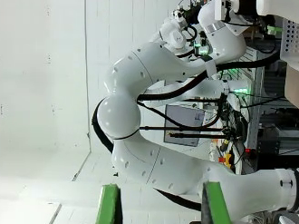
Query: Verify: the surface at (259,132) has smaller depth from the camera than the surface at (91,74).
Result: Yes
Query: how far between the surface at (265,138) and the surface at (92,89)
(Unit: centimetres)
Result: 291 centimeters
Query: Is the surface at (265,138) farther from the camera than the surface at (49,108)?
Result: No
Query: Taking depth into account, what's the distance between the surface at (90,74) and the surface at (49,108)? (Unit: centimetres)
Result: 78 centimeters
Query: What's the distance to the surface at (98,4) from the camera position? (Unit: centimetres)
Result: 408 centimeters
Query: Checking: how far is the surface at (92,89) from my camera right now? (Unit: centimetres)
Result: 448 centimeters
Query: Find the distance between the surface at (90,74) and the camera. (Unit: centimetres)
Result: 441 centimeters
